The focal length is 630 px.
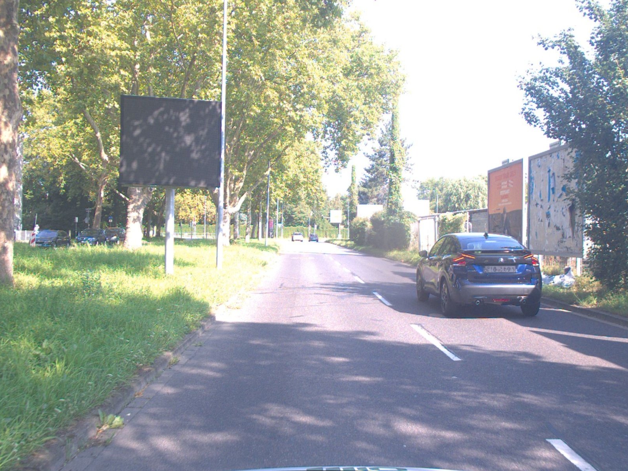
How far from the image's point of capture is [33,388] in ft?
16.0

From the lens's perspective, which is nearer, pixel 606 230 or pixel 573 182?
pixel 606 230

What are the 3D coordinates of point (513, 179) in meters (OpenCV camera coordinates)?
(6.43, -1.72, 20.31)

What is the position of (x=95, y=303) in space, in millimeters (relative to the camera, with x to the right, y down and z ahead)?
(-2990, 885, 8732)

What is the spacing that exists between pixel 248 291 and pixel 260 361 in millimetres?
8429

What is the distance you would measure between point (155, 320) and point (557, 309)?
8.04 m

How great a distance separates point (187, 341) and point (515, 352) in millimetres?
4239

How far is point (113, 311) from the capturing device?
8252 mm

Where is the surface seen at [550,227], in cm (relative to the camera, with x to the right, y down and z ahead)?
(650, -20, 1729)

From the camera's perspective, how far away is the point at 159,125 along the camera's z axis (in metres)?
15.9

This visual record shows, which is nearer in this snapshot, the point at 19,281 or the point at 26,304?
the point at 26,304

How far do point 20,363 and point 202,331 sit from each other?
4.26 metres

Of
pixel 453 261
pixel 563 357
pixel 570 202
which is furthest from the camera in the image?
pixel 570 202

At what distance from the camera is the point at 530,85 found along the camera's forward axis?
1345 cm

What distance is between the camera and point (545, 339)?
883 cm

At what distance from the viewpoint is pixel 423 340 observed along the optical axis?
875 centimetres

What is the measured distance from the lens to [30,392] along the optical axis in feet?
15.3

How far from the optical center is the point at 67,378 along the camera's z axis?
5124 mm

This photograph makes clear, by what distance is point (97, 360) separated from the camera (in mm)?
5865

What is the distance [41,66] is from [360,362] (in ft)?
38.7

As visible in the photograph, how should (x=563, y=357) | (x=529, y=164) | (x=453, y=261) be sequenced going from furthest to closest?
(x=529, y=164), (x=453, y=261), (x=563, y=357)

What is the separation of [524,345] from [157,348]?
468cm

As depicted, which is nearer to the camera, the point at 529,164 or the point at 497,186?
the point at 529,164
